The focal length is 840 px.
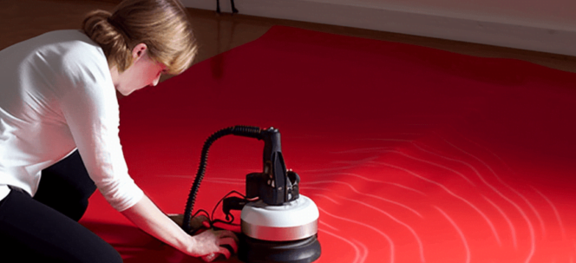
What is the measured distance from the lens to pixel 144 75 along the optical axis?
6.43ft

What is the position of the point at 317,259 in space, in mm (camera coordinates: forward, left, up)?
(2244, -78, -345)

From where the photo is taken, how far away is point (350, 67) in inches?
159

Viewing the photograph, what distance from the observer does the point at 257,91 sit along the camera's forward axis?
3.67 m

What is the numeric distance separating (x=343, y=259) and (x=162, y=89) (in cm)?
168

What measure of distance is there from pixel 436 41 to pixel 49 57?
9.97ft

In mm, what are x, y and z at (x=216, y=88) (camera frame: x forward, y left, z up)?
(3710, 318, 192)

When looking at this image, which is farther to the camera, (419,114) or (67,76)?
(419,114)

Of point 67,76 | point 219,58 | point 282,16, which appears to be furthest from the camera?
point 282,16

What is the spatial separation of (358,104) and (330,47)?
2.94 feet

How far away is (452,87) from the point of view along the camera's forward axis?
12.3 feet

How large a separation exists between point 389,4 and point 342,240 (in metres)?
2.64

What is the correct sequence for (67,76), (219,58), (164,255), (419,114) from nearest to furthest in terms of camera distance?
(67,76) → (164,255) → (419,114) → (219,58)

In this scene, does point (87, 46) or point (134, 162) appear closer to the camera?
point (87, 46)

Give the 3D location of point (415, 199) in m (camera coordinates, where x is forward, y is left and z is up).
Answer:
(2.65, -0.40, -0.21)

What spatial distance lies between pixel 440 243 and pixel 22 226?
1136 millimetres

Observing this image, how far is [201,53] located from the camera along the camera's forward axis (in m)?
4.26

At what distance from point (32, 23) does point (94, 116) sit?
3.18m

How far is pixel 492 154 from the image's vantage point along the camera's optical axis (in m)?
3.00

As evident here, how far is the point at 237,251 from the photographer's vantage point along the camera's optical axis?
88.3 inches

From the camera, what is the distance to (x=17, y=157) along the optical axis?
199 centimetres

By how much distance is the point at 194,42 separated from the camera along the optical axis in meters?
2.00

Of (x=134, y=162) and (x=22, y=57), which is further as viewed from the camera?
(x=134, y=162)
